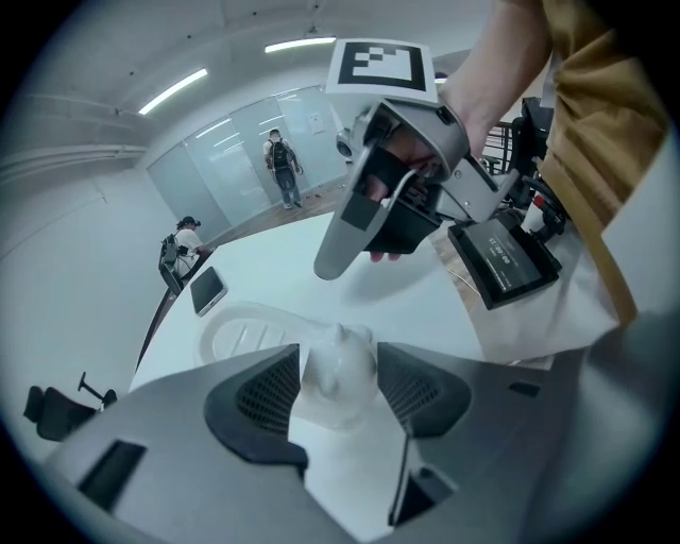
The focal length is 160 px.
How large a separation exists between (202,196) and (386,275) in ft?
14.81

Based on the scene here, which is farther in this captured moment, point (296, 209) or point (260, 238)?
point (296, 209)

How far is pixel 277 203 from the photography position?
3798 mm

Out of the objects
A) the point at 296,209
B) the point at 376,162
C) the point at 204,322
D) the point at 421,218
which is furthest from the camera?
the point at 296,209

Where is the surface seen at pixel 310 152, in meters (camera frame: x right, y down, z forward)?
(-0.679, -2.824, 3.371)

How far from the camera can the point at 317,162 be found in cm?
355.8

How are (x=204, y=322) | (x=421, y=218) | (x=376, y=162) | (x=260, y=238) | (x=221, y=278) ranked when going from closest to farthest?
(x=376, y=162) → (x=421, y=218) → (x=204, y=322) → (x=221, y=278) → (x=260, y=238)

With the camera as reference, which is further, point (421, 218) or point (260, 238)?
point (260, 238)

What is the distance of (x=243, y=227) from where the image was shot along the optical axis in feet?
10.96

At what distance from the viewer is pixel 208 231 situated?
3.35 meters

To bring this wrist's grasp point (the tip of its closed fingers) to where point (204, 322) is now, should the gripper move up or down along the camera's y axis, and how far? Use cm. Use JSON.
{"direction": "down", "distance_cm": 4.6}

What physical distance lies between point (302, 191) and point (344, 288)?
13.396ft

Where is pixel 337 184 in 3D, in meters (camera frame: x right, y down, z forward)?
(-0.035, -2.049, 3.633)

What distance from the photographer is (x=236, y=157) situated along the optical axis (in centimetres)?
282.2

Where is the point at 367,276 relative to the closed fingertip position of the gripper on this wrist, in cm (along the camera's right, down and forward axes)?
(3.4, -4.1, 12.4)

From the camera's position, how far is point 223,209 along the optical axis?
328.4cm

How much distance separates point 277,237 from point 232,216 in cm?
413.9

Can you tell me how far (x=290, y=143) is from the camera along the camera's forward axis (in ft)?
10.12

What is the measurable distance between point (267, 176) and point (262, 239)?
3931 mm

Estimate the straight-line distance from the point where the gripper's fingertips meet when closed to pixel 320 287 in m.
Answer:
0.14

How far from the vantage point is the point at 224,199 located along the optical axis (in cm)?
317.3

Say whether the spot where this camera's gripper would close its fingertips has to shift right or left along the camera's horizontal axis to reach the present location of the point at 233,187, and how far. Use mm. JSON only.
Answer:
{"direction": "left", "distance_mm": 2485}

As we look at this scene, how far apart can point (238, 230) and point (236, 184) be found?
3.590 ft

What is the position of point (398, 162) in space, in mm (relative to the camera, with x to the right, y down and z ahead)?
(41, -73, 94)

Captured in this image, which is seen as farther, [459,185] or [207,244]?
[207,244]

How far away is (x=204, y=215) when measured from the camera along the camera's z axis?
311.2 centimetres

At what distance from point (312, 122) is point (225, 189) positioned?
2.58 m
